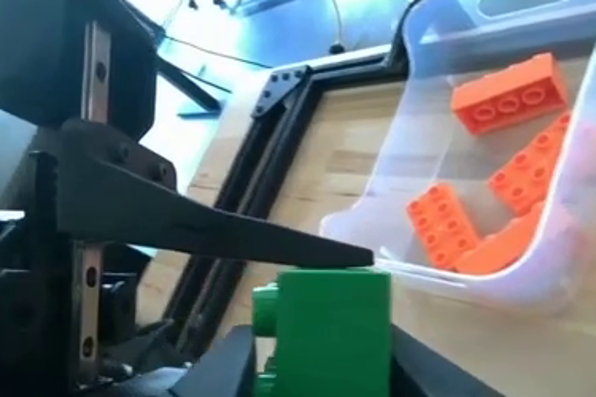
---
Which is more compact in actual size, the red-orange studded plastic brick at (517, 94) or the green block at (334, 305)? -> The green block
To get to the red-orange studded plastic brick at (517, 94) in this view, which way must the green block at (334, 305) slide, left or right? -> Right
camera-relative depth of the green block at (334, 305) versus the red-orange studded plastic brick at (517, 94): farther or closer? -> Closer
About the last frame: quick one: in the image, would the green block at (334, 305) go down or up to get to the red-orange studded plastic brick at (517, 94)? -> Up
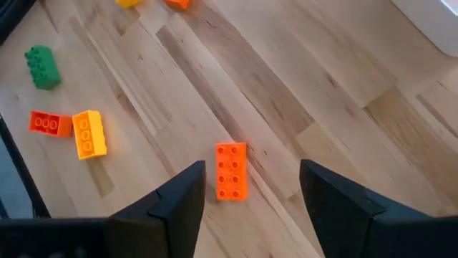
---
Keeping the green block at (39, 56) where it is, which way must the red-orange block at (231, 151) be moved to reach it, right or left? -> Left
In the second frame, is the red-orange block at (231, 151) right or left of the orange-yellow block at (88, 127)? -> Right
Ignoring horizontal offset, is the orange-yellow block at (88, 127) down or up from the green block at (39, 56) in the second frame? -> Down
